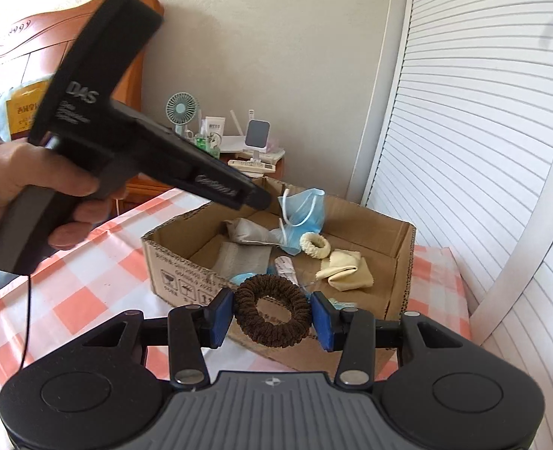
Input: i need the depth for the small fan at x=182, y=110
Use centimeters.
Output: 76 centimetres
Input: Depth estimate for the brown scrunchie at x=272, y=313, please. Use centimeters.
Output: 20 centimetres
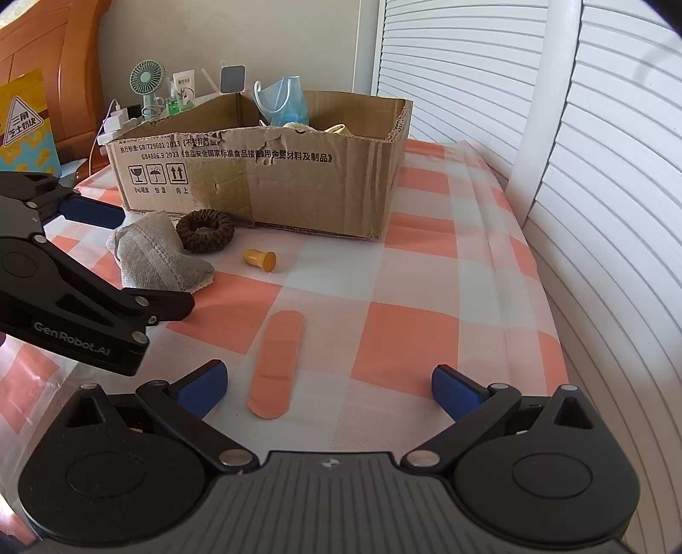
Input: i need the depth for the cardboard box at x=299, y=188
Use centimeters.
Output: 20 centimetres
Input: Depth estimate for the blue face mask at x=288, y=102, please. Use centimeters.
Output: 33 centimetres
